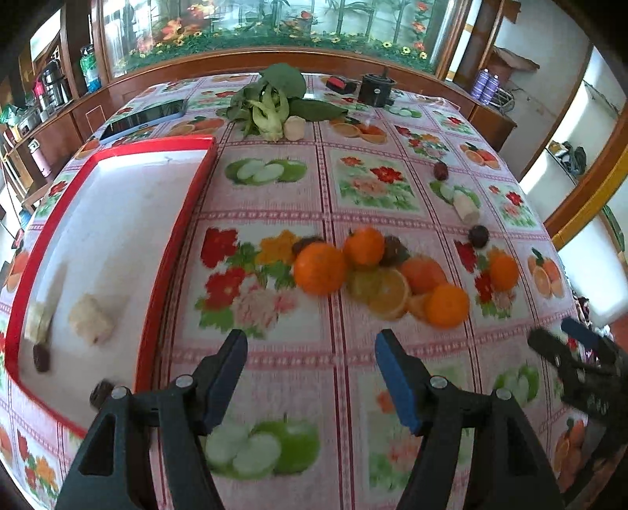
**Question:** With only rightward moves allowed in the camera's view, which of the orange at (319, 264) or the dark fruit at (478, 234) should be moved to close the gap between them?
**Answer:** the orange

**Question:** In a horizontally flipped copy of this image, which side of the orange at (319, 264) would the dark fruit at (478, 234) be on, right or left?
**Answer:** left

